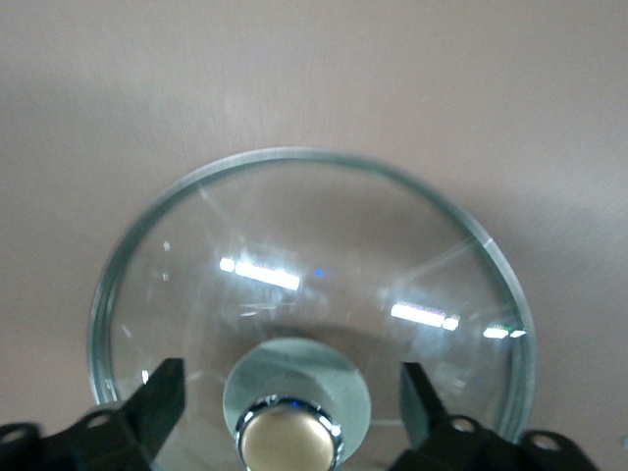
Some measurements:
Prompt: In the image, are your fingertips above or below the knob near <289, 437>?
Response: In the image, the fingertips are above the knob near <289, 437>.

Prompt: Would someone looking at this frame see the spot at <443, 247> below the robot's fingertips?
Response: No.

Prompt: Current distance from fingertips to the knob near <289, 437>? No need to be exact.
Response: About 2cm from the knob near <289, 437>.

